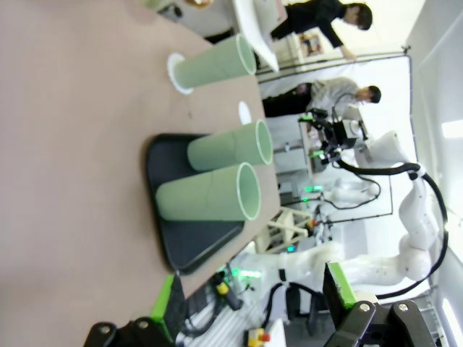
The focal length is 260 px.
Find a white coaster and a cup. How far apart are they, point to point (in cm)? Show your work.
White coaster: at (176, 58), depth ≈ 54.1 cm
Cup: at (224, 194), depth ≈ 36.5 cm
Offset in the image plane ≈ 31.4 cm
Depth offset = 54.1 − 36.5 = 17.6 cm
Total distance = √(offset in the image plane² + depth offset²) = √(31.4² + 17.6²) = 36.0 cm
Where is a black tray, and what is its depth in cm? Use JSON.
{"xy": [190, 242], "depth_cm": 50.5}
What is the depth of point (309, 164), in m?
2.145
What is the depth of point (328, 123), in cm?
65.1
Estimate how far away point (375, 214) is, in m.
2.831
